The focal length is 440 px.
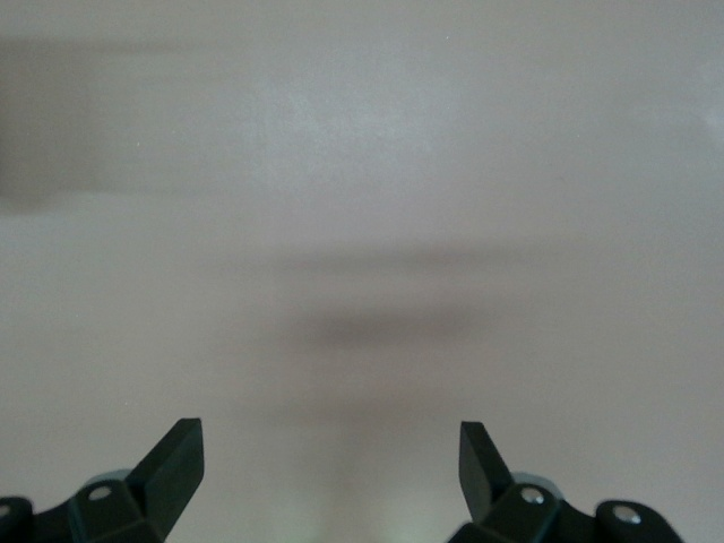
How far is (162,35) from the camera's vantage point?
20.25 inches

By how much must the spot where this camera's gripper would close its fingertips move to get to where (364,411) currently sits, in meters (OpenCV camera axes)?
(0.011, 0.133, 0.449)

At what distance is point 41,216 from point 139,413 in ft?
0.964

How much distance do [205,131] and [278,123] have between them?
92mm

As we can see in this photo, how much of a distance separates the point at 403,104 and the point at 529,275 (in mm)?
272

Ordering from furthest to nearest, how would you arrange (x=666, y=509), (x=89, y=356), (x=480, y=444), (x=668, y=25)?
(x=666, y=509), (x=89, y=356), (x=668, y=25), (x=480, y=444)

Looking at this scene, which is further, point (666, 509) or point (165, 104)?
point (666, 509)

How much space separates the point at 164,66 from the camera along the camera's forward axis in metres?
0.521

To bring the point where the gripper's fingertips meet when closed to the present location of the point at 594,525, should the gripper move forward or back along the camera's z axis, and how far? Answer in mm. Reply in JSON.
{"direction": "back", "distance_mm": 65}

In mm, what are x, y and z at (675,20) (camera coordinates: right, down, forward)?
(365, -296, 510)

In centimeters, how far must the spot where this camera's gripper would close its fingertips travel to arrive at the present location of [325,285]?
41.6

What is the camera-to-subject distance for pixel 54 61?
521mm

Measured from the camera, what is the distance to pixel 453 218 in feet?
1.830

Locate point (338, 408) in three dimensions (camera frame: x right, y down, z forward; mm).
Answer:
(-37, 190, 612)

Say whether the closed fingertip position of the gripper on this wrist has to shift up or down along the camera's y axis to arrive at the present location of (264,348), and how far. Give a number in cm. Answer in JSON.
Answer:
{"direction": "down", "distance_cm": 4.3}

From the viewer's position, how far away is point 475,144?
0.539 meters

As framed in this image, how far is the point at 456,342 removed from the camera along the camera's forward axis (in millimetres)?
591

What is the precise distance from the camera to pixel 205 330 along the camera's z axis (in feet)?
1.931

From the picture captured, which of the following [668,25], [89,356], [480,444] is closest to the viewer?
[480,444]

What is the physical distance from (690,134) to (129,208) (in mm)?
709

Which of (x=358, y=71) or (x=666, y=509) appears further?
(x=666, y=509)

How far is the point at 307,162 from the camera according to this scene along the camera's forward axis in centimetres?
54.4

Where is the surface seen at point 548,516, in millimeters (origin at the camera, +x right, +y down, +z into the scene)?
(41, 55, 98)

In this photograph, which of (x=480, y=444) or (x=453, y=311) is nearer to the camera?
(x=480, y=444)

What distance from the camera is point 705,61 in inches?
20.43

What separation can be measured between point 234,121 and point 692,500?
0.835m

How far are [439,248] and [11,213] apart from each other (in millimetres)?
552
